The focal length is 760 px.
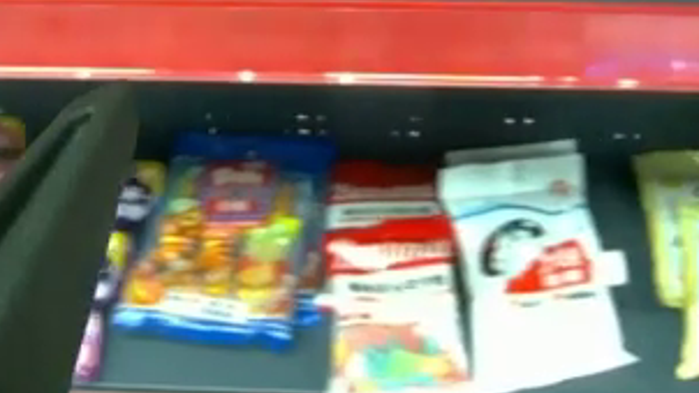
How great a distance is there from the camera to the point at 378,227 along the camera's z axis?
0.739 m

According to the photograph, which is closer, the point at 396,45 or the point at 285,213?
the point at 396,45

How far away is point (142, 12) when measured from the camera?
1.165 feet

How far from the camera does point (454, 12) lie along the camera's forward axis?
13.50 inches

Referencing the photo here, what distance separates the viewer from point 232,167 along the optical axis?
804mm

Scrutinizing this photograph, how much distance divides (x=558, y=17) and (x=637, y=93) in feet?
1.563

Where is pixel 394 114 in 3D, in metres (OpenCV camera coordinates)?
(0.050, -0.088, 0.808)

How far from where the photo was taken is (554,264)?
0.696 meters

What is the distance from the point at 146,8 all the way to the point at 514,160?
50.6cm

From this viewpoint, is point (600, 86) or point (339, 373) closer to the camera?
point (600, 86)

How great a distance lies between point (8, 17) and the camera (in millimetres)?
363

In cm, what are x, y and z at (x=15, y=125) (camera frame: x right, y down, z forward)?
(-37.5, -8.0, 86.3)

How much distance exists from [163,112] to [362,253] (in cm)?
27.9

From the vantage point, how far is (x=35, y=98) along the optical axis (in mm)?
843

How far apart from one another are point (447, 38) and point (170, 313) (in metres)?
0.444

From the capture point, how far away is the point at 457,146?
2.731 ft

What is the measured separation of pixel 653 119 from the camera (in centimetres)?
79.2

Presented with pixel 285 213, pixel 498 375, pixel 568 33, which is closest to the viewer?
pixel 568 33

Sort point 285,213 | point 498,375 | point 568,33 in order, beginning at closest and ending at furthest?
1. point 568,33
2. point 498,375
3. point 285,213

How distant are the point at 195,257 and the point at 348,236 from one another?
147 millimetres

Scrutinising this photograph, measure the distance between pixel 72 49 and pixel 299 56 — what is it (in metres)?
0.110

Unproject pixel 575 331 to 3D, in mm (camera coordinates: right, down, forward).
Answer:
(202, 120, 675)

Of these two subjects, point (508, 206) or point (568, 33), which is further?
point (508, 206)
